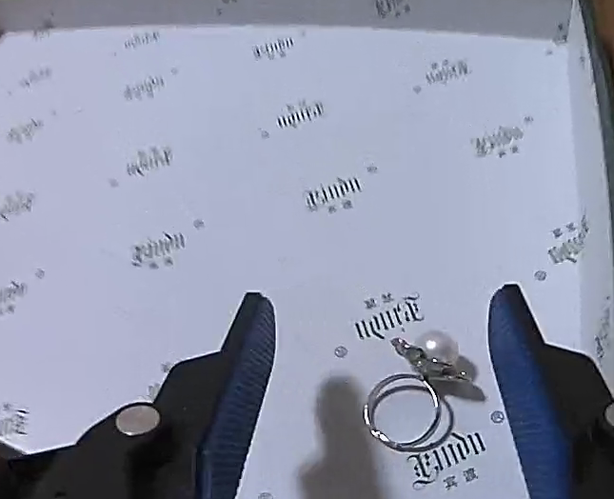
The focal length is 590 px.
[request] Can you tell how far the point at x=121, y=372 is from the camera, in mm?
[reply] The point at x=121, y=372 sits about 162 mm away.
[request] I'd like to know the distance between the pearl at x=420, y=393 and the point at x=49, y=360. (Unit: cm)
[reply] They're about 11.1 cm apart.
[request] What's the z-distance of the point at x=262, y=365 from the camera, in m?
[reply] Roughly 0.113 m from the viewpoint.
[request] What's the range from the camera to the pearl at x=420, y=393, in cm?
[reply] Its depth is about 14.3 cm.
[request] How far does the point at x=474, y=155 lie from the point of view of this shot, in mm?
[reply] About 188 mm from the camera.
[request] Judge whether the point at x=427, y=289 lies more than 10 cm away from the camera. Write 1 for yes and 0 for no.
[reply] 1
